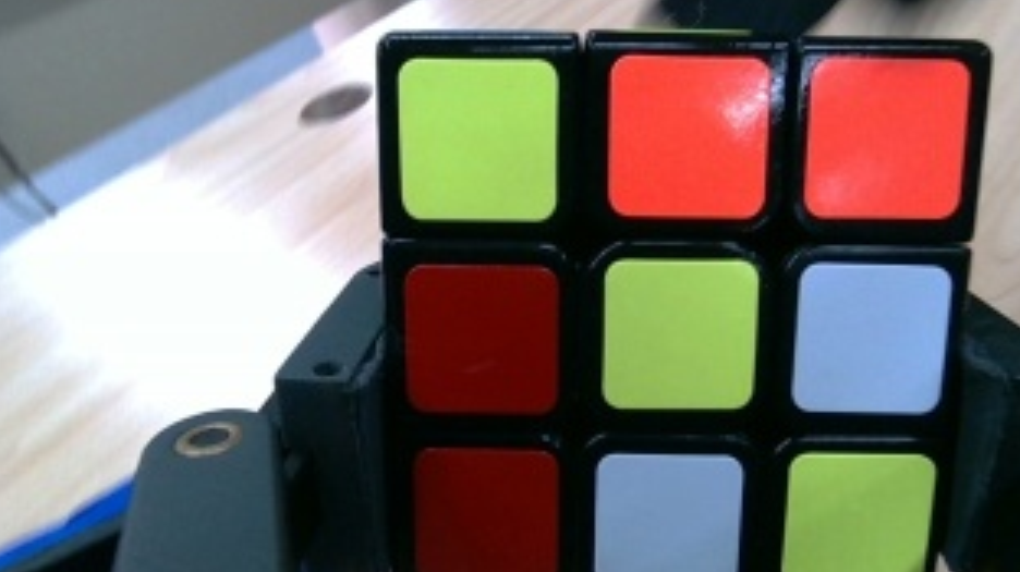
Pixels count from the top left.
- the cube at pixel <678, 308> width (real) (centimetres): 1.7
